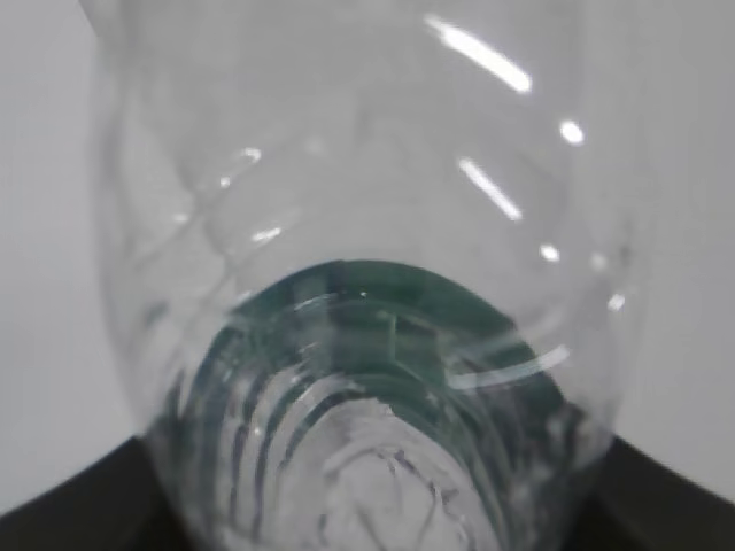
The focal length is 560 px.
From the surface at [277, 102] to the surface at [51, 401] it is twenty-four centimetres.
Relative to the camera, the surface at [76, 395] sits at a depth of thirty-seven centimetres.
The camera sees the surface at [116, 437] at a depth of thirty-eight centimetres.
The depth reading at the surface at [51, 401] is thirty-six centimetres.
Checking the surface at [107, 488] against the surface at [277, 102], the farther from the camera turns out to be the surface at [277, 102].
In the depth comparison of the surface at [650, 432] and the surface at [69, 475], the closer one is the surface at [69, 475].
